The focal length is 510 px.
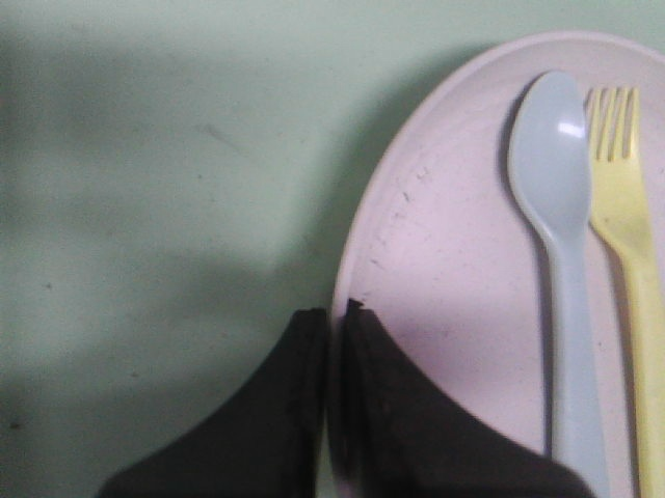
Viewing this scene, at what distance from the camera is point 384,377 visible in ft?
0.28

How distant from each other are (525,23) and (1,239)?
18.9cm

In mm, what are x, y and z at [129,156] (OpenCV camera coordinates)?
(-49, -17, 124)

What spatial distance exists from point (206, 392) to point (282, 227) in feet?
0.15

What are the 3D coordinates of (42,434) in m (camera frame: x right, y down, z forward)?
(-0.061, 0.044, 0.107)

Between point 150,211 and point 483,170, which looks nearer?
point 150,211

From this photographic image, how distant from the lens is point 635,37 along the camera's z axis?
9.19 inches

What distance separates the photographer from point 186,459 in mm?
60

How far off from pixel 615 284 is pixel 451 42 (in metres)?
0.10

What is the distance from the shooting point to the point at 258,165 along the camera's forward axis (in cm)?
13.8

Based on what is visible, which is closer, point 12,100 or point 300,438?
point 300,438

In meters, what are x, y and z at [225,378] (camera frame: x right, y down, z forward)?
(-0.027, 0.038, 0.126)

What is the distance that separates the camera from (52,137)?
0.12 metres

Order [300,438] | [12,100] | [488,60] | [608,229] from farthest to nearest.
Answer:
[608,229], [488,60], [12,100], [300,438]

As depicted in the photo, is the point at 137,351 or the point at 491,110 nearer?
the point at 137,351

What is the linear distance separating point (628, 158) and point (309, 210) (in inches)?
4.47

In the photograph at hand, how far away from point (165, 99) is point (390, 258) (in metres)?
0.07

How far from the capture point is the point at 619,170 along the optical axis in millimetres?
175

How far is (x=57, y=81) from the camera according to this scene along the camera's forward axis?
0.12 metres

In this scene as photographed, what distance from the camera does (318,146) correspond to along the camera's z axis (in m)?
0.15

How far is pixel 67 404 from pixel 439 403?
3.19 inches

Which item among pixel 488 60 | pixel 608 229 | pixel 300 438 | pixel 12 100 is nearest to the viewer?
pixel 300 438

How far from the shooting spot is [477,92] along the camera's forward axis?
0.16 m
